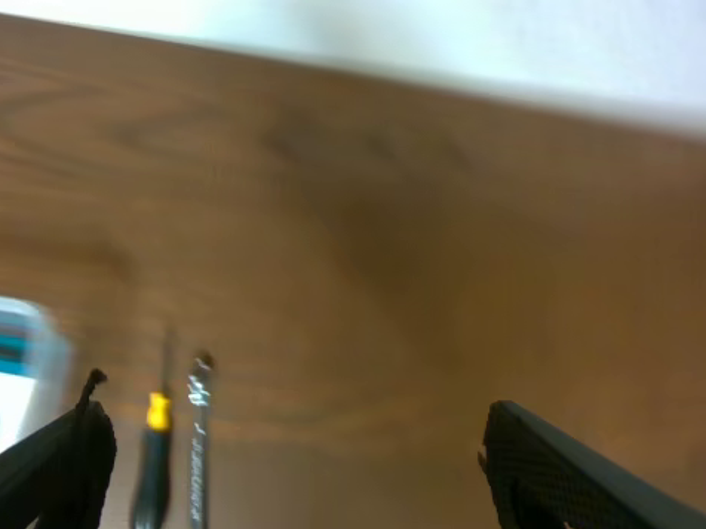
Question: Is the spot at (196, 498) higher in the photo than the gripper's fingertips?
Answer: No.

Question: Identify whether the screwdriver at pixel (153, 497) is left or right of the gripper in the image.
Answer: Left.

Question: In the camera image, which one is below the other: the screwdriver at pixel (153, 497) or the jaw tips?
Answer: The screwdriver at pixel (153, 497).

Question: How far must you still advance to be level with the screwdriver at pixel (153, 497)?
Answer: Approximately 16.8 cm.

